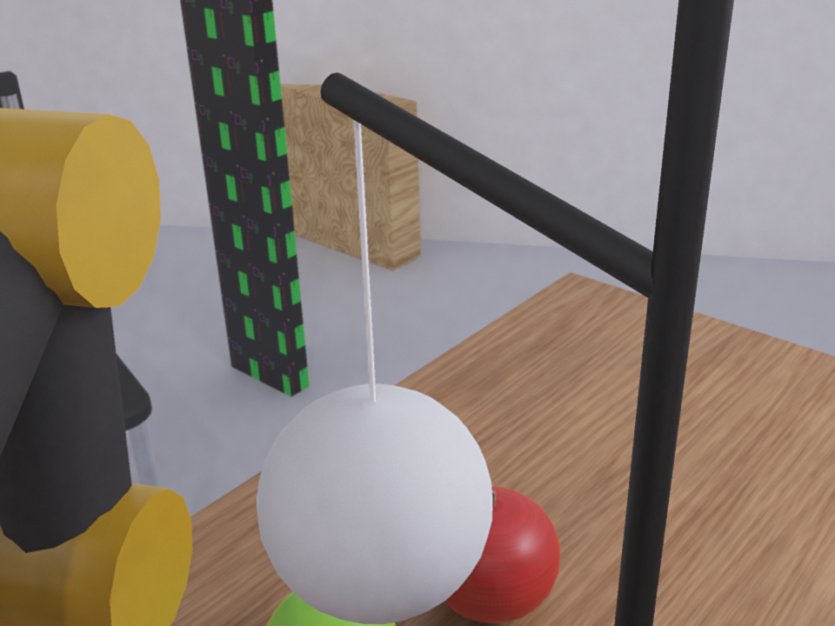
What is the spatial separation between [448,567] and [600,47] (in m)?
2.479

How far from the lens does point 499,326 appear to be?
0.914 m

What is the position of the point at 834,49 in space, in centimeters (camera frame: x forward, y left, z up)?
(244.7, -107.0, 67.5)

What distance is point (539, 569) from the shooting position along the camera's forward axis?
1.823 ft

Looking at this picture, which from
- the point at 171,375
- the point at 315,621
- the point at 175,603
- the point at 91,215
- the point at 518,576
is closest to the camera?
the point at 91,215

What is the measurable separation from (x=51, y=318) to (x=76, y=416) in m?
0.047

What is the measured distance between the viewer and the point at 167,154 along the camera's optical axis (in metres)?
2.950

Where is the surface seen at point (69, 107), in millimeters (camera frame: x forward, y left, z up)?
(2936, 1072, 633)

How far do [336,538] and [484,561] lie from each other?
1.070 feet

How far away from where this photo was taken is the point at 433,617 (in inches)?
23.41

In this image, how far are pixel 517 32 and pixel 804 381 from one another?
1.939 m

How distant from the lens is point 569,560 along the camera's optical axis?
2.086ft

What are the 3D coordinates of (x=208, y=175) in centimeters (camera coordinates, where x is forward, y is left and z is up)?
(205.1, 45.0, 29.6)

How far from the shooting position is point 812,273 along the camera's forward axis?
8.720ft

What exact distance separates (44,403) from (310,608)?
0.217 metres

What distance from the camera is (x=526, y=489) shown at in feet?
2.298

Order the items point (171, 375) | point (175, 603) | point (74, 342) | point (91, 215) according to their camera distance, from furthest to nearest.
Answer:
point (171, 375), point (175, 603), point (74, 342), point (91, 215)

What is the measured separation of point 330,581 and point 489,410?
55.3cm

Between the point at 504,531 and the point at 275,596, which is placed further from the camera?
the point at 275,596

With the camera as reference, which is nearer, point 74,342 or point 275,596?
point 74,342

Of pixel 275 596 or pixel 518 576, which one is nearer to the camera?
pixel 518 576

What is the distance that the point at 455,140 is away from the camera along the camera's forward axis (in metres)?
0.199

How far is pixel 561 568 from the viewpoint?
2.065 ft
